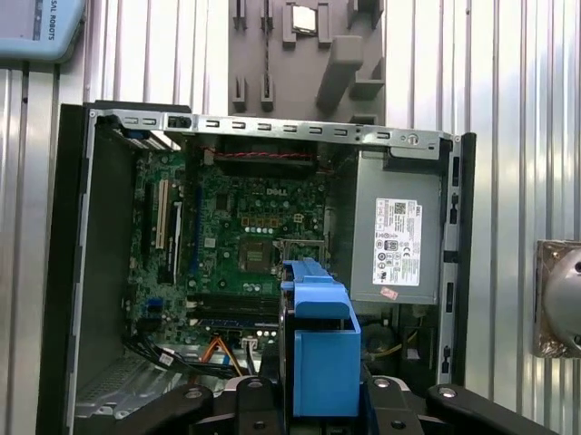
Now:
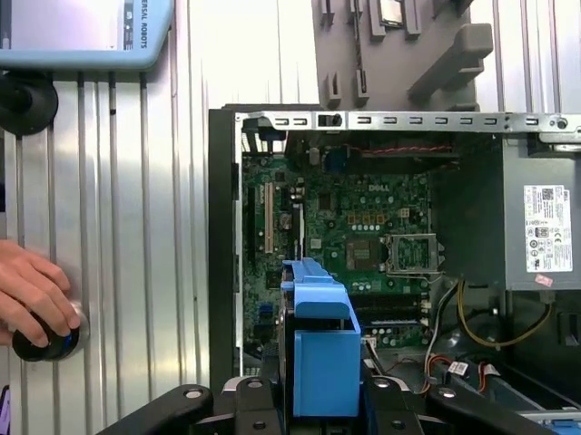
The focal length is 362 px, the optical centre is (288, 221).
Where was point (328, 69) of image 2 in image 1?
[238, 72]
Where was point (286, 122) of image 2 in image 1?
[135, 121]
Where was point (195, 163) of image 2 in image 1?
hidden
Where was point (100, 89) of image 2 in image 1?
[13, 77]
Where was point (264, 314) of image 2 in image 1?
[153, 307]
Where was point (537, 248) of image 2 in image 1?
[385, 261]
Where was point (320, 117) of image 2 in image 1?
[171, 118]
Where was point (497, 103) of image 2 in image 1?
[406, 117]
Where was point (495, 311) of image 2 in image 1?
[385, 322]
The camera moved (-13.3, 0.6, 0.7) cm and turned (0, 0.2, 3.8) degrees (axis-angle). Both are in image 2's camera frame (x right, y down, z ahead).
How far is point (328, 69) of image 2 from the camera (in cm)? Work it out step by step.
In image 1: (238, 72)
Lens distortion: small
With the camera's turn undone = (238, 72) rotated by (0, -0.2, -3.8) degrees = (227, 76)
Disparity in x = 227 − 328 = -101 px
Pixels from centre = 227 − 288 = -61 px
Depth = (focal length × move right − pixels from centre × move ahead) ÷ disparity = (362 × (-13.3) − (-61) × 0.7) ÷ (-101) = (-4814.6 − (-42.7)) ÷ (-101) = -4771.9 ÷ (-101) = 47.2 cm
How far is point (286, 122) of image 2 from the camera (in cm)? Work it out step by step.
In image 1: (135, 121)
Lens distortion: small
With the camera's turn undone = (135, 121) rotated by (0, -0.2, -3.8) degrees = (127, 131)
Disparity in x = 127 − 286 = -159 px
Pixels from centre = 127 − 288 = -161 px
Depth = (focal length × move right − pixels from centre × move ahead) ÷ disparity = (362 × (-13.3) − (-161) × 0.7) ÷ (-159) = (-4814.6 − (-112.7)) ÷ (-159) = -4701.9 ÷ (-159) = 29.6 cm
